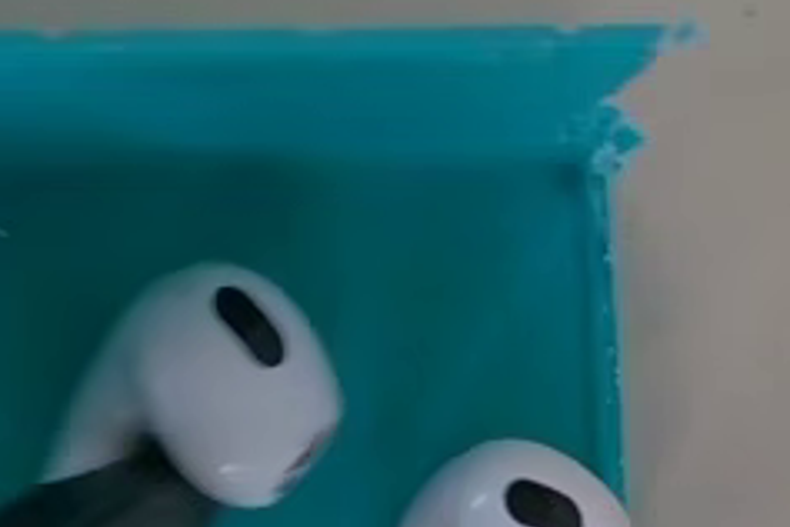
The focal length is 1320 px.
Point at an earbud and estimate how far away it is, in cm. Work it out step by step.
Position in the image: (215, 368)
Opposite edges: (94, 365), (341, 400)
Size in the image = √((341 − 94)² + (400 − 365)²) = 249 px
True size ≈ 1.8 cm
Distance from the camera = focal length × true size ÷ size in the image = 1320 × 1.8 ÷ 249 = 9.5 cm
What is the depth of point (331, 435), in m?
0.10
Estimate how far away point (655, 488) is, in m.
0.12
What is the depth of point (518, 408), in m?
0.11
